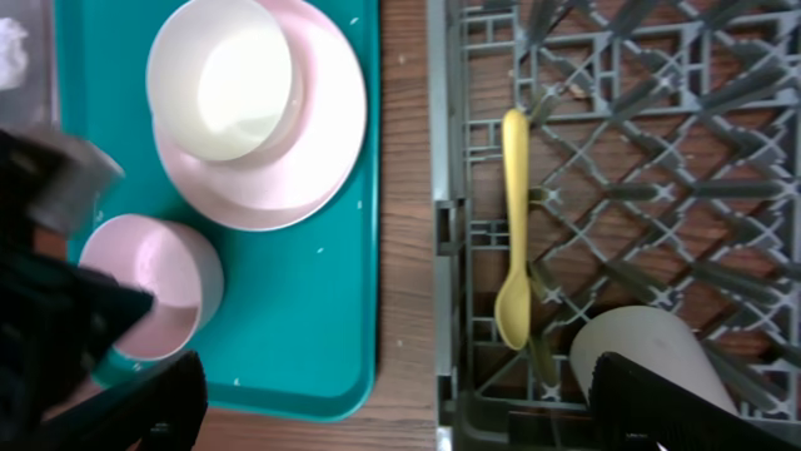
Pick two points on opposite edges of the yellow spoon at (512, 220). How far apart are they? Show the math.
Physical size ≈ 15.0 cm
Opposite edges: (512, 110), (512, 348)
Apparent size = 348 - 110 = 238 px
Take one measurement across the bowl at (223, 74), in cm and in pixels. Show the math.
Physical size ≈ 11.6 cm
Opposite edges: (147, 80), (299, 80)
Apparent size = 299 - 147 = 152 px
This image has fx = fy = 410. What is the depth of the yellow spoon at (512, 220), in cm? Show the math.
Depth = focal length * physical size / apparent size = 410 * 15.0 / 238 = 25.8 cm
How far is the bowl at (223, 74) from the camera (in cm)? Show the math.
Depth = focal length * physical size / apparent size = 410 * 11.6 / 152 = 31.3 cm
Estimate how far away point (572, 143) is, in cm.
28.2
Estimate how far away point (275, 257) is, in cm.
34.8
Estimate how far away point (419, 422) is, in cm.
33.1
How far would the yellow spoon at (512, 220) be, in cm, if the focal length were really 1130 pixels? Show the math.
Depth = focal length * physical size / apparent size = 1130 * 15.0 / 238 = 71.2 cm
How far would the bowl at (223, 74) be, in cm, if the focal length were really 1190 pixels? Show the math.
Depth = focal length * physical size / apparent size = 1190 * 11.6 / 152 = 90.8 cm
